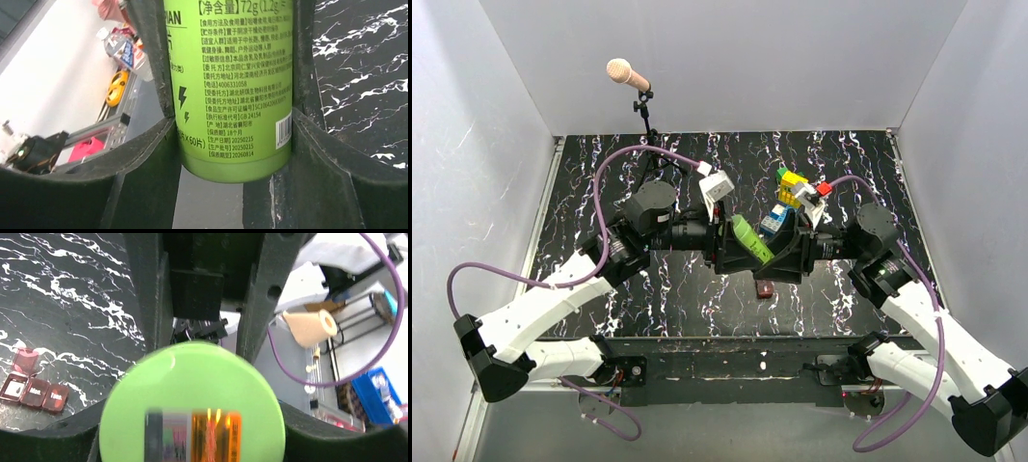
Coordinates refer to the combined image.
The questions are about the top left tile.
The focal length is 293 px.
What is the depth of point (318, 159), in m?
0.089
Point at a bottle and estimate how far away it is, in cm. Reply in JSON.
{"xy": [227, 35], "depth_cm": 9.7}
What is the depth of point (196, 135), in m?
0.110
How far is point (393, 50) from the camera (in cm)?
48.8
